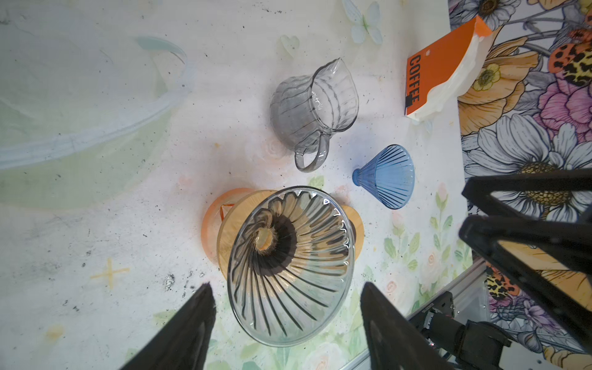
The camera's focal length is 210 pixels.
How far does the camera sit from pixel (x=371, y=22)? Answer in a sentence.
The estimated depth of pixel (x=371, y=22) from the camera is 42.2cm.
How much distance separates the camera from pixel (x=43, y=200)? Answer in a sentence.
The distance between the lens and pixel (x=43, y=200) is 20.5cm.
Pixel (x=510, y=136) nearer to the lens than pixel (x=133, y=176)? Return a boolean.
false
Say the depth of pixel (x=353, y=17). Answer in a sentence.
The range from the camera to pixel (x=353, y=17) is 40.0cm.
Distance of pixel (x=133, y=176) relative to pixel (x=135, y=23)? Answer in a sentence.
In the real scene, pixel (x=135, y=23) and pixel (x=133, y=176) are separated by 16.7cm, point to point.
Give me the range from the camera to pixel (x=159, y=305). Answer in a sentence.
The camera sees pixel (x=159, y=305) at a depth of 24.8cm.
